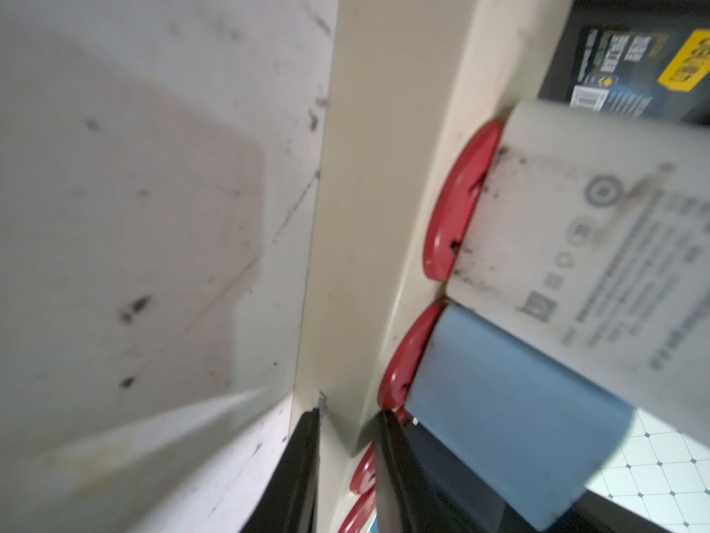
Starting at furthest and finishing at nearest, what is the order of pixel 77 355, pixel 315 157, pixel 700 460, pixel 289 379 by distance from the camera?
pixel 700 460, pixel 289 379, pixel 315 157, pixel 77 355

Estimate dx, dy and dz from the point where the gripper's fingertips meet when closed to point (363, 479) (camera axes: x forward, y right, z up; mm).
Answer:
(13, 5, -23)

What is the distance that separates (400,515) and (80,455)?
2.37 inches

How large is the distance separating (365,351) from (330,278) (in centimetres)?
1.9

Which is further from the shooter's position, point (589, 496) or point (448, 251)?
point (589, 496)

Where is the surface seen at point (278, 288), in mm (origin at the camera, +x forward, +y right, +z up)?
(76, -20, -5)

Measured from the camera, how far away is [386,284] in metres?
0.065

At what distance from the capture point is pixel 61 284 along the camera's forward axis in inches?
1.51

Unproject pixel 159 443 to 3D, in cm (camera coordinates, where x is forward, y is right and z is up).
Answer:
(6.4, -4.2, -3.6)

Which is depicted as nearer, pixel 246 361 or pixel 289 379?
pixel 246 361

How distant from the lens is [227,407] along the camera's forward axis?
7.9 cm

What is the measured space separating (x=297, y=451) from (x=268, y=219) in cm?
5.4

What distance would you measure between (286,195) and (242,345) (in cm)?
3.6

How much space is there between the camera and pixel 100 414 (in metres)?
0.050

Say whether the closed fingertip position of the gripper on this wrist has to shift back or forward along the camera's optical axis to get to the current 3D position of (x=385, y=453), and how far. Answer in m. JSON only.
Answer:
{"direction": "back", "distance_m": 0.018}

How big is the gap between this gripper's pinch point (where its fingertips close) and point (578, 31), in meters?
0.203

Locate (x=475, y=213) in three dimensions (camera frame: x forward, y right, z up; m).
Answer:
(0.067, 0.027, 0.011)

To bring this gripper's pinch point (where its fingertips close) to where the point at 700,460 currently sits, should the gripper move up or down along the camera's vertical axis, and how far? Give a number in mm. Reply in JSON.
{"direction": "down", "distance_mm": 230}

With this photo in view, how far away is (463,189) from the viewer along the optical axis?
2.38 inches

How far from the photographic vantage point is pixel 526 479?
0.077 metres

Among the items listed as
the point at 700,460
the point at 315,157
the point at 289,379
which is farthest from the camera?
the point at 700,460

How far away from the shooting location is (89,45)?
3.1cm

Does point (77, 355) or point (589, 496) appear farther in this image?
point (589, 496)

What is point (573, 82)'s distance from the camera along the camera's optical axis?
196mm

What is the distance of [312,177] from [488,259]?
44 millimetres

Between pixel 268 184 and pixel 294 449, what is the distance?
0.061 meters

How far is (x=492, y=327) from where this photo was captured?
0.246 feet
